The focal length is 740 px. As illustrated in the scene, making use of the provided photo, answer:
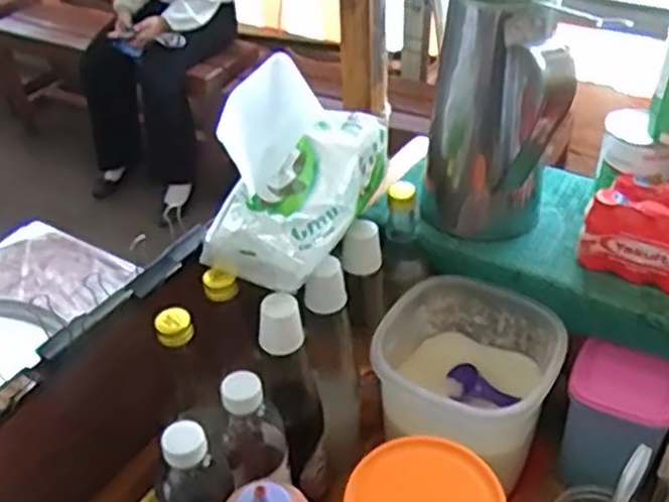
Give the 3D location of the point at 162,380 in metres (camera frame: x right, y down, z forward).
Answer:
(-0.153, 0.115, 0.662)

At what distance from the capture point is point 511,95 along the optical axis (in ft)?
2.271

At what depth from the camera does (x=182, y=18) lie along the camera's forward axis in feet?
7.925

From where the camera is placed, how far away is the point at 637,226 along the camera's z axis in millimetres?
673

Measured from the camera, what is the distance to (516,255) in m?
0.740

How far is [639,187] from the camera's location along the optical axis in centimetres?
69.5

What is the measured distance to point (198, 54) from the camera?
8.381ft

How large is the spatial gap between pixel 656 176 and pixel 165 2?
6.595 ft

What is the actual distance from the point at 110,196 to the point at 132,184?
0.292 ft

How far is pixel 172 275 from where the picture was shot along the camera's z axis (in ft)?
2.093

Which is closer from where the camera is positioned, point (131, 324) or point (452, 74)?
point (131, 324)

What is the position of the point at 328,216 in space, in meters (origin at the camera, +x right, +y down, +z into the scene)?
(-0.005, -0.029, 0.626)

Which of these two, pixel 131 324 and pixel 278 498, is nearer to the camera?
pixel 278 498

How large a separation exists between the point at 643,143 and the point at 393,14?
181.5 centimetres

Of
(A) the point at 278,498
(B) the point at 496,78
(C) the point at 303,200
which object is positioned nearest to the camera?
(A) the point at 278,498

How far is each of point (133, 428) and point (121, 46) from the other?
193.5cm

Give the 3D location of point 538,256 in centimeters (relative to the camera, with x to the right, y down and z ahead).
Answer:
(20.3, 0.5, 73.6)

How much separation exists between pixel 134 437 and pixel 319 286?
0.224 meters

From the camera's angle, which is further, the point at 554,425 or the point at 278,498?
the point at 554,425

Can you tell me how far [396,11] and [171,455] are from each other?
209.4cm

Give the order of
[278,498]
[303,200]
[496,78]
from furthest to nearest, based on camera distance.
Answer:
[496,78], [303,200], [278,498]

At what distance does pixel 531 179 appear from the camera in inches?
28.76

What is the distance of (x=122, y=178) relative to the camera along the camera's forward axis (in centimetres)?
269.3
